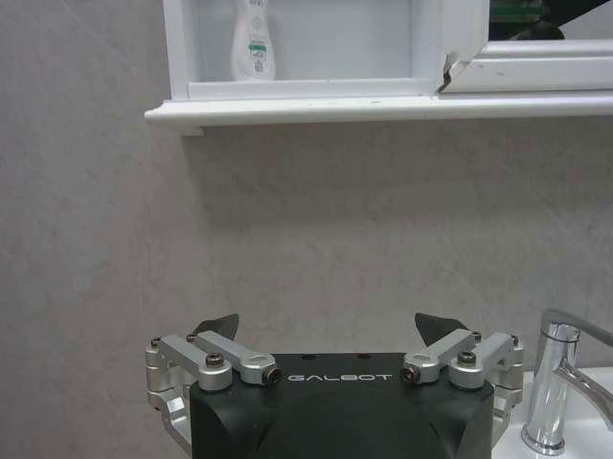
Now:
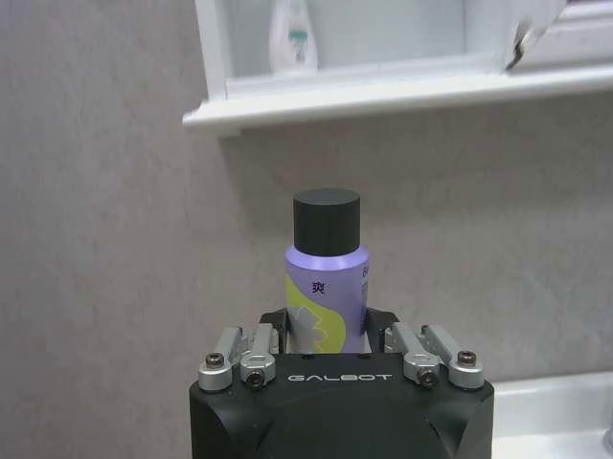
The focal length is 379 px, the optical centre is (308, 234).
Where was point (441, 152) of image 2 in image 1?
[386, 163]
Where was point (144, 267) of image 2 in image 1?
[101, 256]
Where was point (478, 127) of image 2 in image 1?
[419, 143]
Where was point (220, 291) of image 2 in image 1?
[176, 282]
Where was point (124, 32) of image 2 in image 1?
[96, 31]
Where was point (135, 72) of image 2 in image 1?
[105, 69]
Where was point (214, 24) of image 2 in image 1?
[181, 31]
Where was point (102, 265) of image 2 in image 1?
[59, 252]
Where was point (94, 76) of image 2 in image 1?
[63, 70]
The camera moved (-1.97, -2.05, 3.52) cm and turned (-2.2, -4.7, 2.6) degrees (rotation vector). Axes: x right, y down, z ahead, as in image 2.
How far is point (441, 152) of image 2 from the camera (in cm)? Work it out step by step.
In image 1: (386, 163)
Lens distortion: small
Without the rotation = (386, 163) rotated by (2.2, 4.7, -2.6) degrees = (416, 142)
Parallax in x = 416 - 441 = -25 px
Pixels from centre = 416 - 308 = 108 px
Depth = (focal length × move right - pixels from centre × move ahead) / parallax = (379 × (-1.97) - 108 × 3.52) / (-25) = (-746.63 - 380.16) / (-25) = -1126.79 / (-25) = 45.1 cm
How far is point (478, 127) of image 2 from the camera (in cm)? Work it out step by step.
In image 1: (419, 143)
Lens distortion: small
Without the rotation = (419, 143) rotated by (2.2, 4.7, -2.6) degrees = (450, 119)
Parallax in x = 450 - 478 = -28 px
Pixels from centre = 450 - 308 = 142 px
Depth = (focal length × move right - pixels from centre × move ahead) / parallax = (379 × (-1.97) - 142 × 3.52) / (-28) = (-746.63 - 499.84) / (-28) = -1246.47 / (-28) = 44.5 cm
